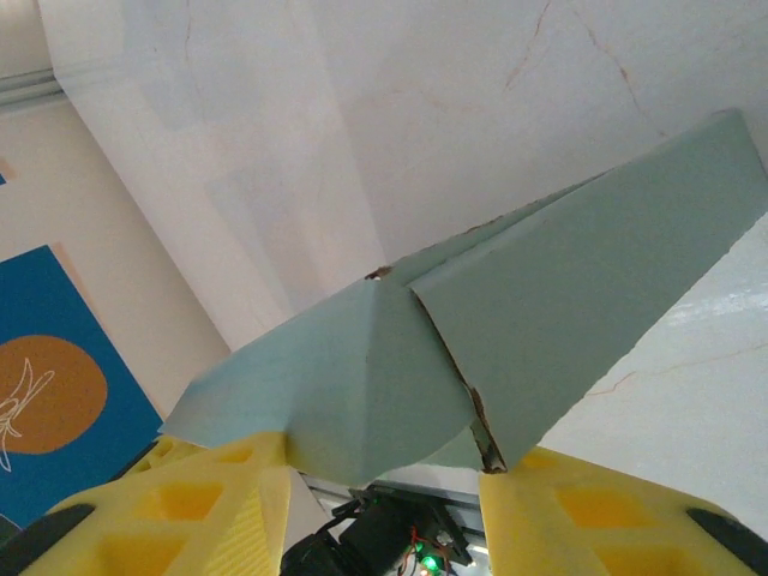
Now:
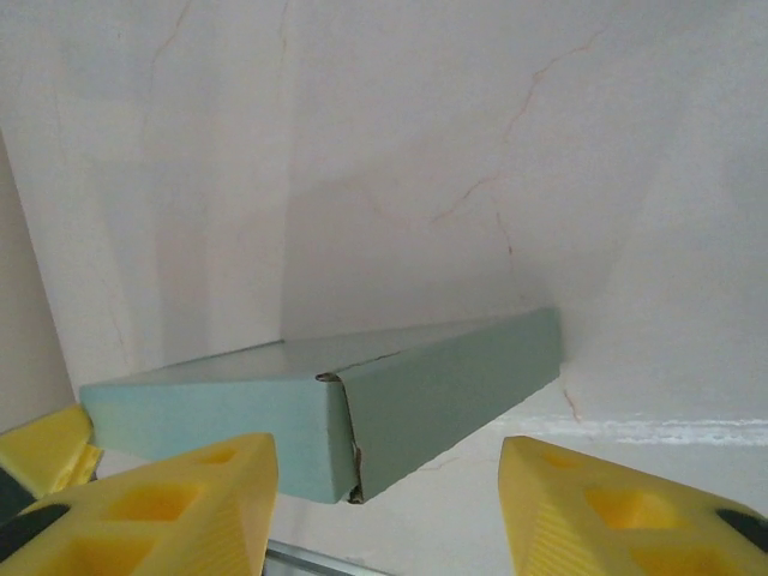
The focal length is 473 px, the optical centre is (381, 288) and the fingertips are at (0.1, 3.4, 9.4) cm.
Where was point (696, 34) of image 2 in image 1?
out of view
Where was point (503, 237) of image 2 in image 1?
[608, 59]
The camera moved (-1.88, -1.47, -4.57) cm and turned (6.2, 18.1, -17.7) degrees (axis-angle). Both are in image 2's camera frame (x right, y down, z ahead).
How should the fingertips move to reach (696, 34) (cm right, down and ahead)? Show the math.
Match in image 1: out of view, so can't triangulate
Depth: about 16.6 cm
Right of the camera: about 11.2 cm
Down from the camera: about -9.0 cm
Offset = (right, down, depth) - fingertips = (11.2, -9.0, 16.6) - (0.1, 3.4, 9.4) = (11.1, -12.4, 7.2) cm
Is that point where the fingertips would close? no
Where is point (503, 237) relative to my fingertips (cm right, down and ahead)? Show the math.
Match in image 1: (608, 59)
Lens distortion: small
Without the rotation = (608, 59) rotated by (-6.2, -18.1, 17.7) degrees = (483, 186)
Shift in y = 186 - 237 = -51 px
Pixels from centre = 186 - 288 = -102 px
Depth = (focal length * move down - pixels from centre * move ahead) / shift = (473 * (-1.47) - (-102) * (-4.57)) / (-51) = (-695.31 - 466.14) / (-51) = -1161.45 / (-51) = 22.8 cm
Right of the camera = (x - centre x) * depth / focal length = (503 - 381) * 22.8 / 473 = 5.9 cm
Down from the camera = (y - centre y) * depth / focal length = (237 - 288) * 22.8 / 473 = -2.5 cm
Offset = (right, down, depth) - fingertips = (5.9, -2.5, 22.8) - (0.1, 3.4, 9.4) = (5.8, -5.9, 13.4) cm
Is that point where the fingertips would close? no
